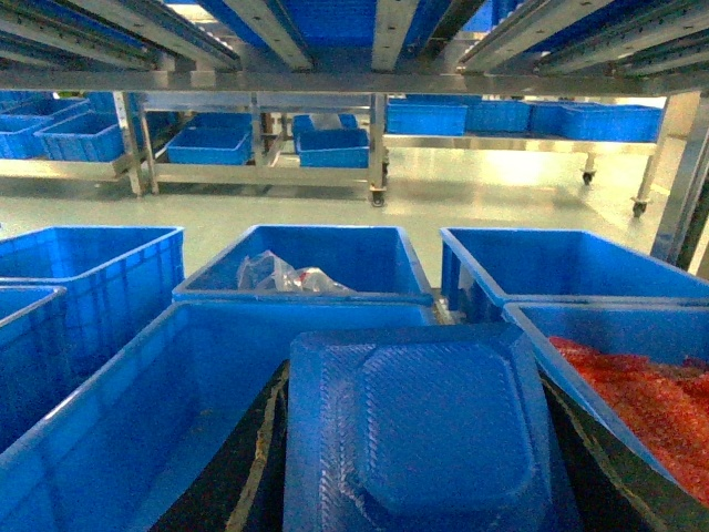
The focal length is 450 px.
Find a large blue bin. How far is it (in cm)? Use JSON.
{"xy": [36, 374], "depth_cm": 55.5}
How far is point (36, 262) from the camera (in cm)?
96.0
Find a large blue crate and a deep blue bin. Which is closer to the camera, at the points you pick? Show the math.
Large blue crate: at (119, 274), depth ≈ 75.7 cm
Deep blue bin: at (424, 449), depth ≈ 6.5 cm
Depths: 6.5 < 75.7
Closer: deep blue bin
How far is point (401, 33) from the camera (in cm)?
55.0
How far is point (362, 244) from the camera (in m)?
1.01
